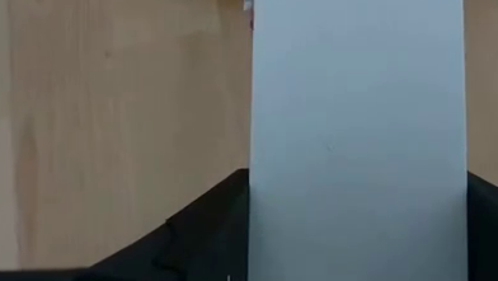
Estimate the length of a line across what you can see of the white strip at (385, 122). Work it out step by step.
Physical span ≈ 4.8 cm
Opposite edges: (252, 122), (464, 122)
Span in the image = 464 - 252 = 212 px
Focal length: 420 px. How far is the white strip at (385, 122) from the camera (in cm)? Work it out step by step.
Depth = focal length · physical span / span in the image = 420 · 4.8 / 212 = 9.5 cm
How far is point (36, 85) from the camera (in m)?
0.158
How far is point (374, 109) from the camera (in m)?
0.093
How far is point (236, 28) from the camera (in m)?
0.157
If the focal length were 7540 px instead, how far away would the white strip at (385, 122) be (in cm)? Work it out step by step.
Depth = focal length · physical span / span in the image = 7540 · 4.8 / 212 = 170.7 cm
